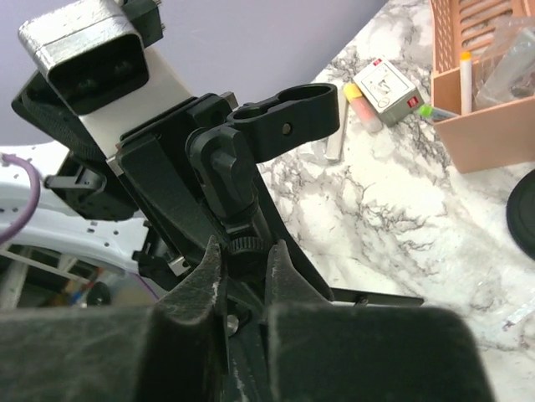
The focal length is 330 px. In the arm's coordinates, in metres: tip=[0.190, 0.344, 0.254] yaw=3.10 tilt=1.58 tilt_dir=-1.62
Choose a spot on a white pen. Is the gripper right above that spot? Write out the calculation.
White pen: at (465, 67)
Going straight down, the gripper lands at: (257, 246)
Gap right in the image: about 0.135 m
Gap up in the image: about 0.211 m
Image right, in the arm's axes = (cos(yaw), sin(yaw)) = (cos(3.10), sin(3.10)) = (-0.999, 0.042)
Image up, in the arm's axes = (-sin(yaw), cos(yaw)) = (-0.042, -0.999)
Move = gap right * image right + gap up * image up = 0.135 * (-0.999, 0.042) + 0.211 * (-0.042, -0.999) = (-0.144, -0.205) m
Target = tip + move = (0.190, 0.344) + (-0.144, -0.205) = (0.046, 0.139) m
Length of the move = sqrt((-0.144)^2 + (-0.205)^2) = 0.251 m
Lined up (within 0.02 m)? 0.251 >= 0.02, so no
